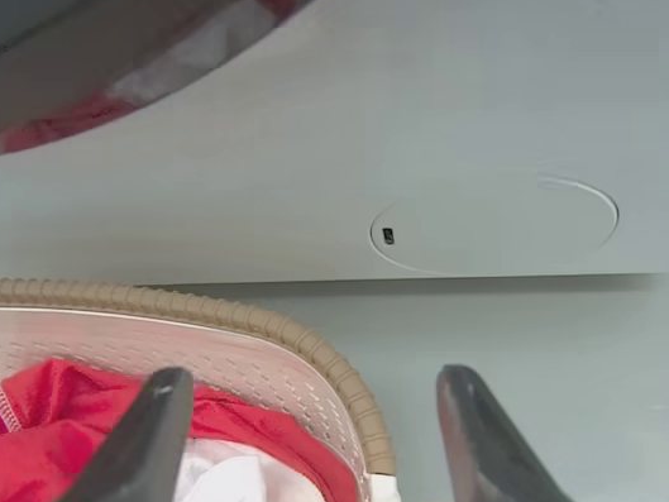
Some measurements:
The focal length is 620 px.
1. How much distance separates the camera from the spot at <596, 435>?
315 millimetres
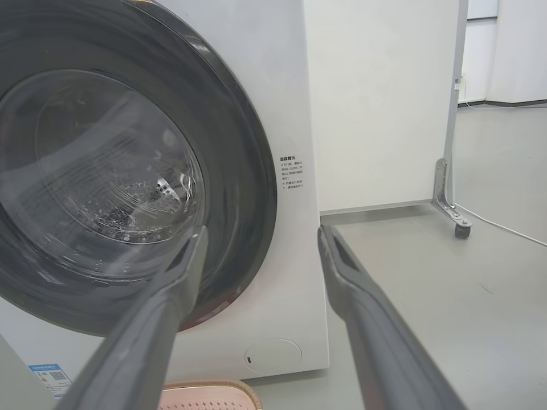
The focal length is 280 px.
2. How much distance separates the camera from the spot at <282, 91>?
368 millimetres
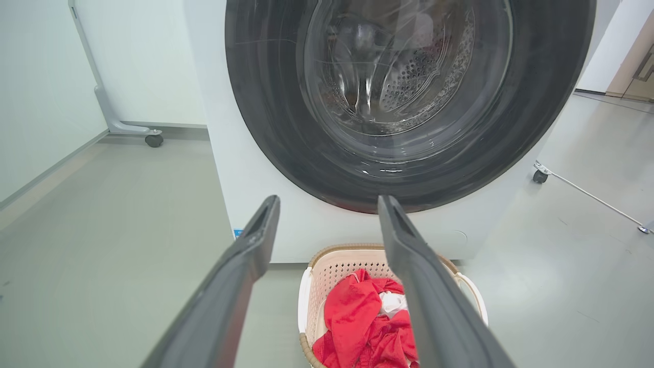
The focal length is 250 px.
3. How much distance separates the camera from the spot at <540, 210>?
927 millimetres
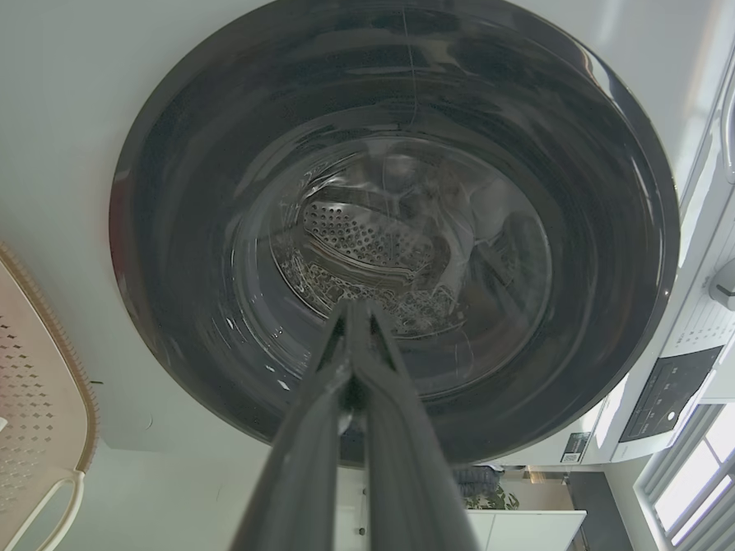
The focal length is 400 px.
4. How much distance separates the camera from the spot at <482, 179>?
335 millimetres
